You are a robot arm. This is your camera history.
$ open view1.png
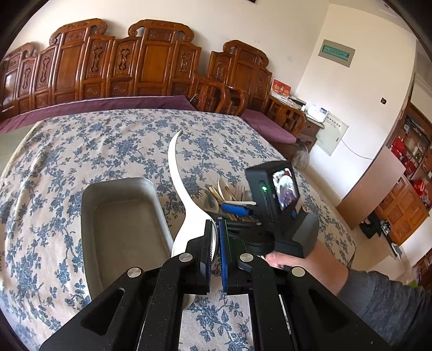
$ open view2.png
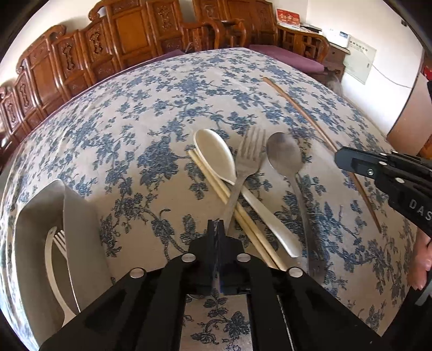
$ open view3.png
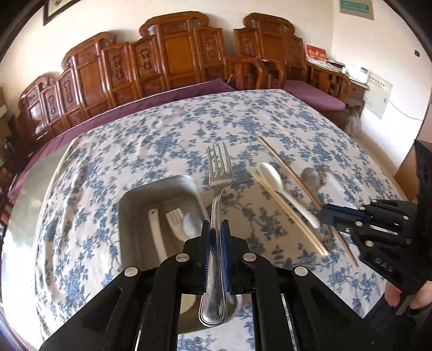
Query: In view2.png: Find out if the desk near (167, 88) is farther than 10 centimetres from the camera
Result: yes
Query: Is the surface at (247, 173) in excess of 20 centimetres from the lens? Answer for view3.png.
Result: yes
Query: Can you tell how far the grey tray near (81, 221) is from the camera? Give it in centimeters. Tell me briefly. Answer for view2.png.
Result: It's roughly 11.0 centimetres from the lens.
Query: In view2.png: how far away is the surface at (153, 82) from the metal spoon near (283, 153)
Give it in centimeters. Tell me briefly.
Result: ~32.6 centimetres
